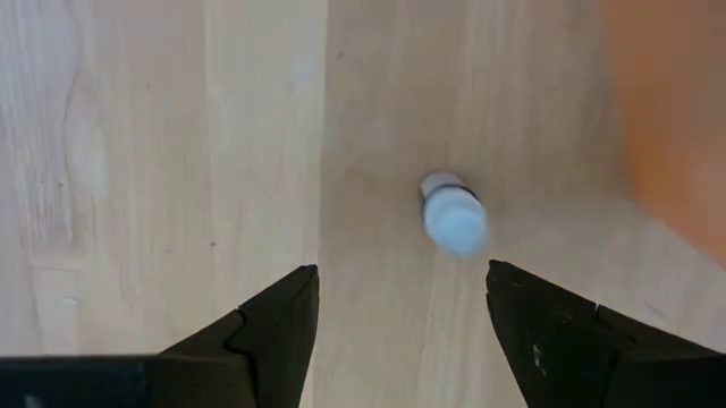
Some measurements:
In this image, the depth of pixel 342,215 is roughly 15.3 centimetres.
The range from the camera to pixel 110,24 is 14.7 centimetres.
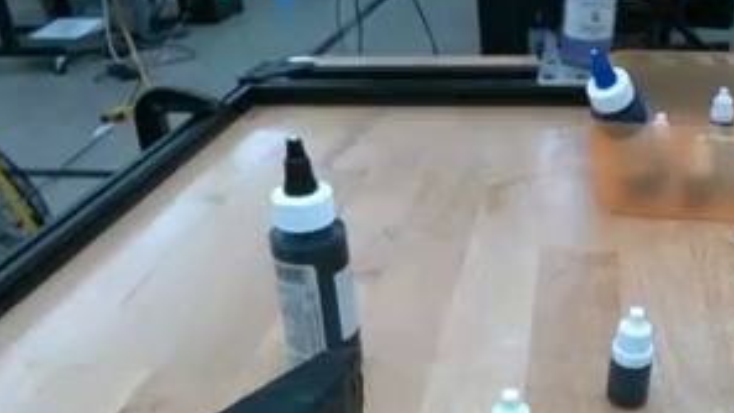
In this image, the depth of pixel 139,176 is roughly 63.8 centimetres.
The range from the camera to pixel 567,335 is 40.7 centimetres.
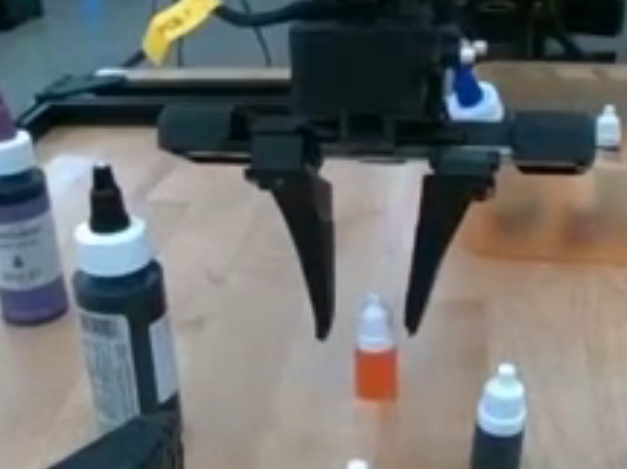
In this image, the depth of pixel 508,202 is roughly 51.3 centimetres.
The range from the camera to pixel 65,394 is 43.4 centimetres.
